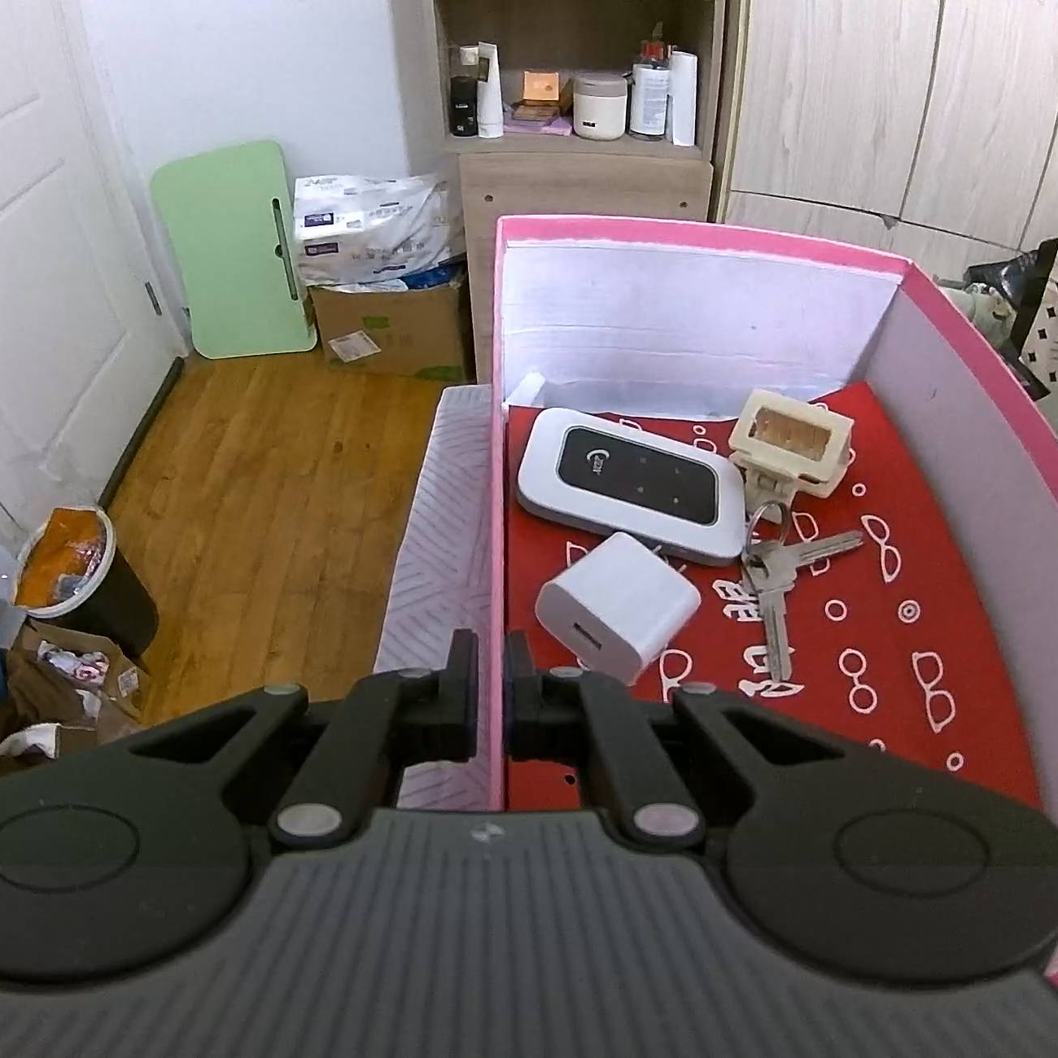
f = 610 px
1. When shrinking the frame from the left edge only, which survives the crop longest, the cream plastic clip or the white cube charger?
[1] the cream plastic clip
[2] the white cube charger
1
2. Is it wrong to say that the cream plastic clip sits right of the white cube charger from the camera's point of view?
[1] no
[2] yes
1
